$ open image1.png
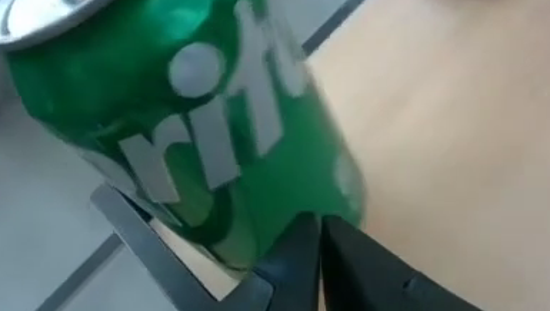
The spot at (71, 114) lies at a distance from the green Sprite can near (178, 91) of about 0.023 m.
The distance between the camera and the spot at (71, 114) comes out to 0.097 m.
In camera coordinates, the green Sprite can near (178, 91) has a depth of 0.096 m.
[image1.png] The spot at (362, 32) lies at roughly 0.235 m from the camera.
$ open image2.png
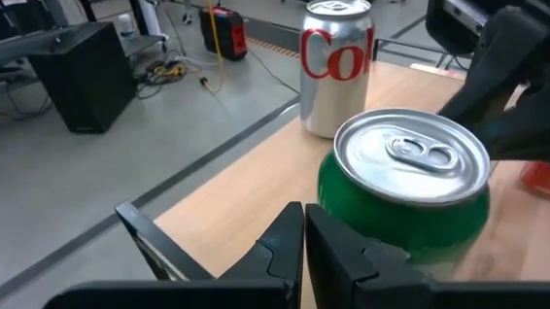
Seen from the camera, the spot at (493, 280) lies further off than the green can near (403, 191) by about 0.238 m.
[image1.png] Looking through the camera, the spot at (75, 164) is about 1.981 m away.
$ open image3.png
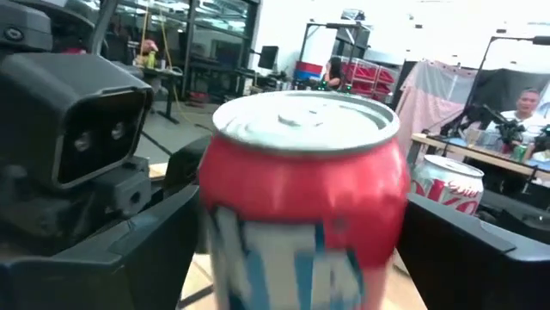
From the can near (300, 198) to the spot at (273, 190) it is 0.007 m.
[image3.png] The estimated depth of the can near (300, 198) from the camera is 0.065 m.
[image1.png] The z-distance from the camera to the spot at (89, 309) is 1.500 m.
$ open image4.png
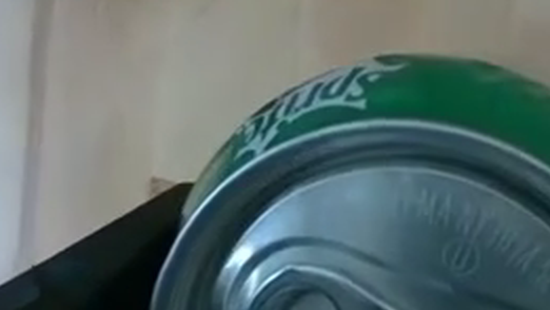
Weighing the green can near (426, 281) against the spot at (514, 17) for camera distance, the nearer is the green can near (426, 281).
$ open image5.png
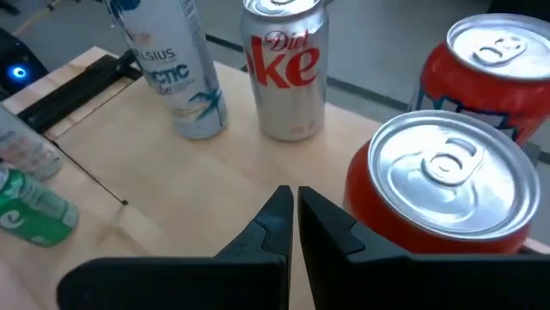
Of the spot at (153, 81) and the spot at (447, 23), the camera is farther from the spot at (447, 23).
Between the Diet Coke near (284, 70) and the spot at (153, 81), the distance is 0.108 m.
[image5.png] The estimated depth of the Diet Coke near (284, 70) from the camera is 0.199 m.
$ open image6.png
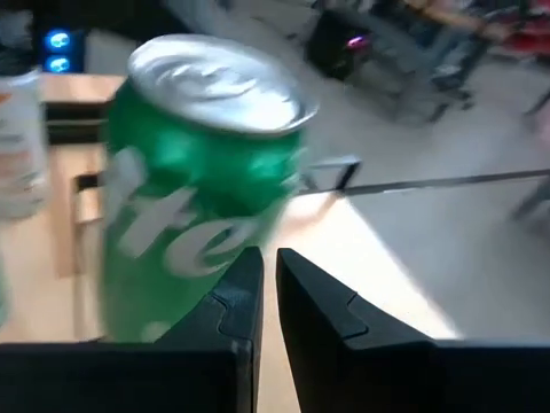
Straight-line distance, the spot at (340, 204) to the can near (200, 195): 0.200 m.
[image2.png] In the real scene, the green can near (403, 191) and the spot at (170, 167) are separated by 1.838 m, point to point.
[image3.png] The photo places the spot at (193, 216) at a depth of 0.094 m.
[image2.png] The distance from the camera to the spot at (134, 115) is 2.279 m.
